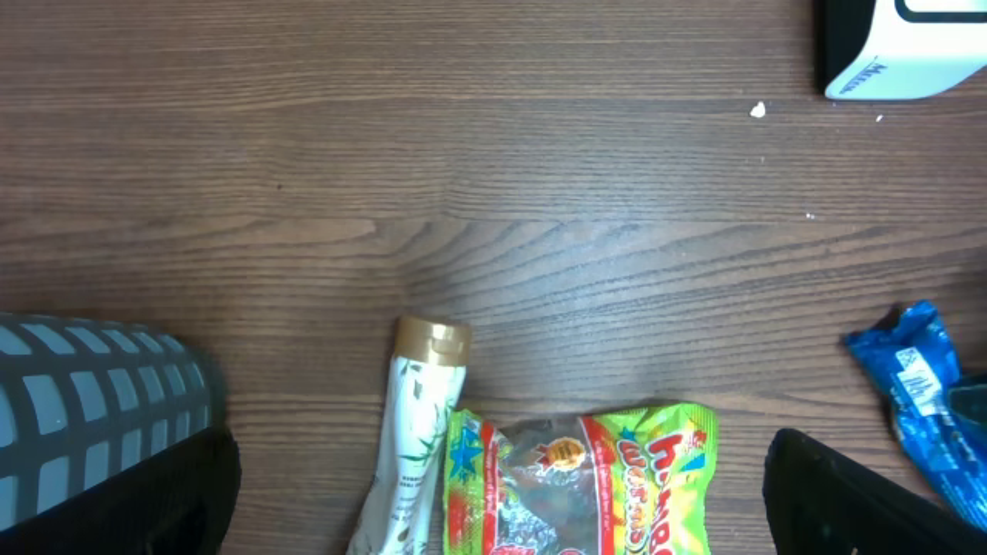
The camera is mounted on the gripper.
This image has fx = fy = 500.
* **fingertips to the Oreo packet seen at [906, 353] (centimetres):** 35.9
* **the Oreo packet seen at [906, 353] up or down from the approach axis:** down
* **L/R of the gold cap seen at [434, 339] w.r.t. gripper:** left
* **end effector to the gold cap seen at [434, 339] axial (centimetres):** 18.5
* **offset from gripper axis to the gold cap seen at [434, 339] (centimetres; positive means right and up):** [-3.7, -9.4]
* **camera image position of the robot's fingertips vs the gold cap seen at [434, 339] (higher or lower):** lower
